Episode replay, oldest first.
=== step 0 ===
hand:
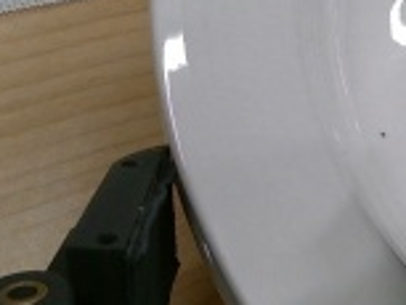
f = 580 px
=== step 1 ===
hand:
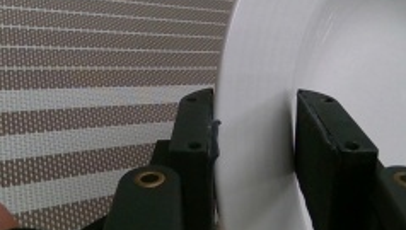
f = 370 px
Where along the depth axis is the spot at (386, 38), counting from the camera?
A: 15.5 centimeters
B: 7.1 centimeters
A
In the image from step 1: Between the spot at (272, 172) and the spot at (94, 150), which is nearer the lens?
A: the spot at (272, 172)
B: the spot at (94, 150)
A
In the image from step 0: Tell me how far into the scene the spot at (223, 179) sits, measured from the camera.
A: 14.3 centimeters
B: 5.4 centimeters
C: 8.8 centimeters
C
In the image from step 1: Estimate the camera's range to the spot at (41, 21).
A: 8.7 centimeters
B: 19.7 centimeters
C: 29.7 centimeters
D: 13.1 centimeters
B
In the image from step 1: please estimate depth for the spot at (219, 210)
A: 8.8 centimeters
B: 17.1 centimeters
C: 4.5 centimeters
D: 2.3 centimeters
A
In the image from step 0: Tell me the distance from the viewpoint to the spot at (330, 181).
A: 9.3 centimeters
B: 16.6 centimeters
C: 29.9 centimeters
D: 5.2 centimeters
A
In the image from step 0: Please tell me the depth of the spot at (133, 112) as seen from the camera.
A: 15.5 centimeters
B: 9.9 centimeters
A
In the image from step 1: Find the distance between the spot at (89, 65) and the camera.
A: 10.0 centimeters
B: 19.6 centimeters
B
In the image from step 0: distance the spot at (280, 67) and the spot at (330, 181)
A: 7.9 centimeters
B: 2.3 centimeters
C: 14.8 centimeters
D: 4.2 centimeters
B
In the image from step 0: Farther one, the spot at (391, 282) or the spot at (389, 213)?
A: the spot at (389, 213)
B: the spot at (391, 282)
A
